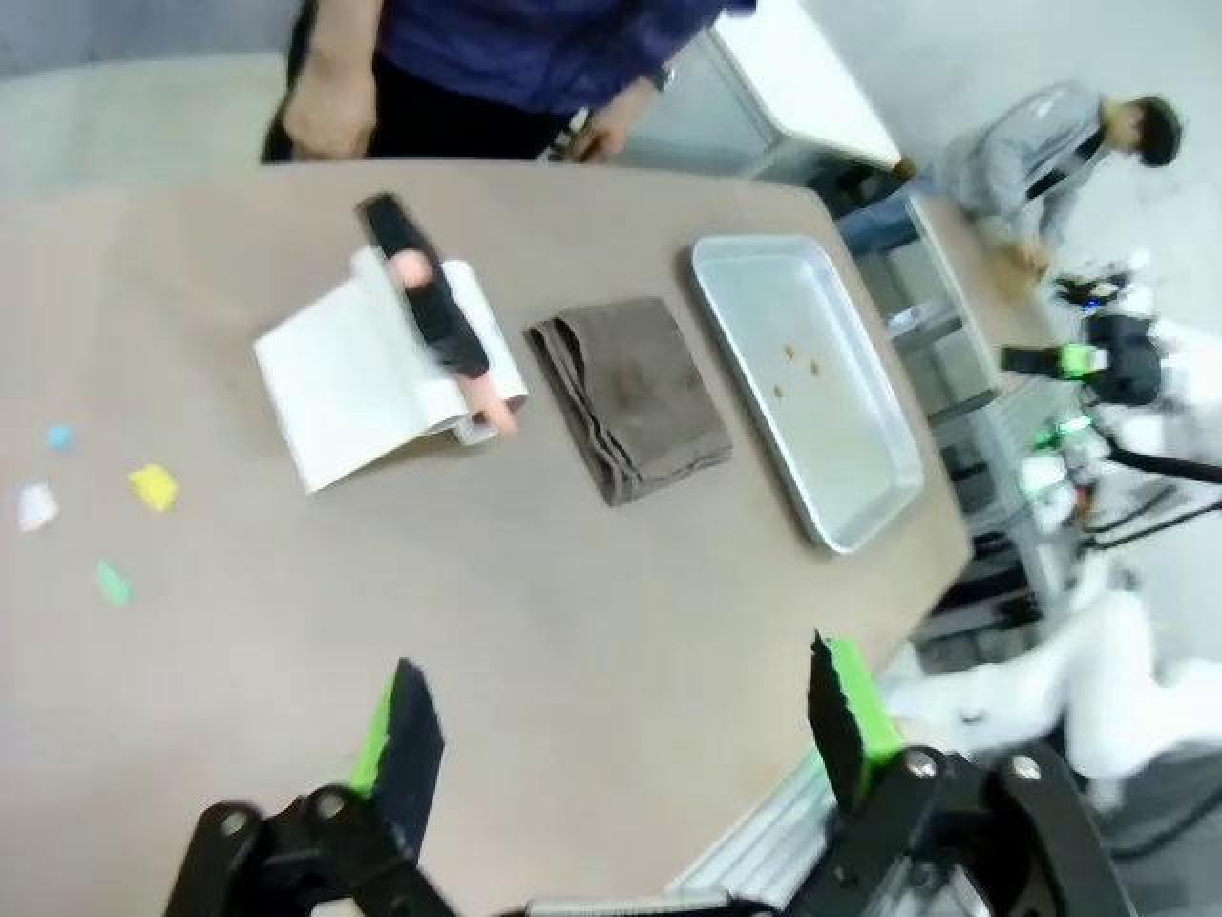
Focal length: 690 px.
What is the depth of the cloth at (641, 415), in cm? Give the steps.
Physical span ~ 16.1 cm
Edge pixels: (593, 308), (672, 482)
Apparent span = sqrt((672 - 593)**2 + (482 - 308)**2) = 191 px
Depth = focal length * physical span / apparent span = 690 * 16.1 / 191 = 58.2 cm
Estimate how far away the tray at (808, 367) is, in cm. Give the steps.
Physical span ~ 37.4 cm
Edge pixels: (747, 235), (881, 529)
Apparent span = sqrt((881 - 747)**2 + (529 - 235)**2) = 323 px
Depth = focal length * physical span / apparent span = 690 * 37.4 / 323 = 79.9 cm
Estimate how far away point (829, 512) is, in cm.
73.4
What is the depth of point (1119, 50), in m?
2.18
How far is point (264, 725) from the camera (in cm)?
32.6
